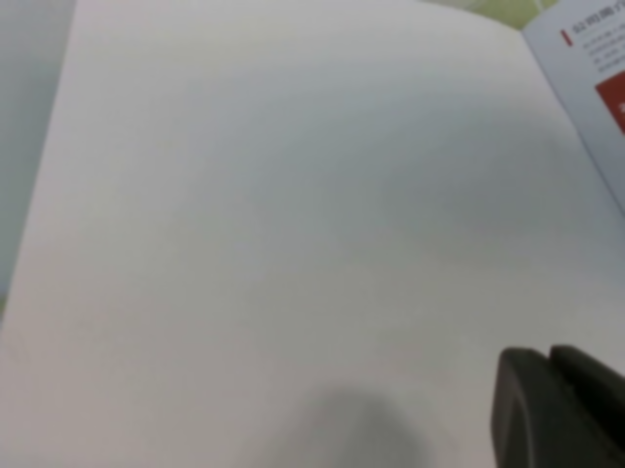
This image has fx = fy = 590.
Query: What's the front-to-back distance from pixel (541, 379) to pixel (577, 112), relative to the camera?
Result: 8.4 inches.
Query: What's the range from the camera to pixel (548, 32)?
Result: 13.2 inches.
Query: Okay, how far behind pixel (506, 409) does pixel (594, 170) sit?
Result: 7.4 inches.
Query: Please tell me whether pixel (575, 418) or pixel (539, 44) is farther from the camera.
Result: Pixel (539, 44).
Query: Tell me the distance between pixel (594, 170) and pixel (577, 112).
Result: 1.4 inches.
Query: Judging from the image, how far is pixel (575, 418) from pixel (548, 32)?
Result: 12.0 inches.
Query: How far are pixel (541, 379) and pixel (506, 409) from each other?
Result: 0.5 inches.
